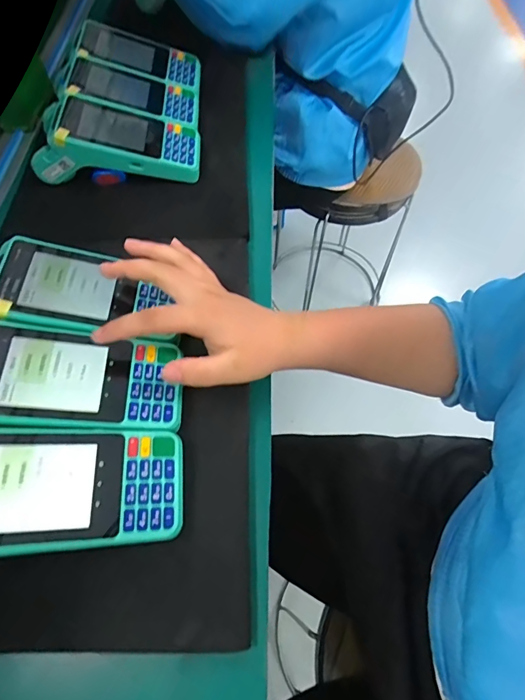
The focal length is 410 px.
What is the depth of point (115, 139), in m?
0.422
